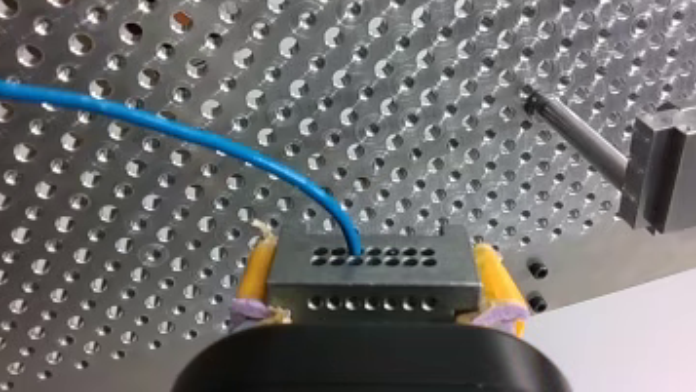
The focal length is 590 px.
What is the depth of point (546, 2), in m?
0.272
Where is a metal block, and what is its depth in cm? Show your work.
Position in the image: (412, 281)
Edge pixels: (269, 280), (476, 275)
Size in pixels = √((476 − 269)² + (280 − 275)²) = 207 px
Real size ≈ 4.0 cm
Depth = focal length × real size / size in pixels = 590 × 4.0 / 207 = 11.4 cm
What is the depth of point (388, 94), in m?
0.278
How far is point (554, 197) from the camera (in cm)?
33.7
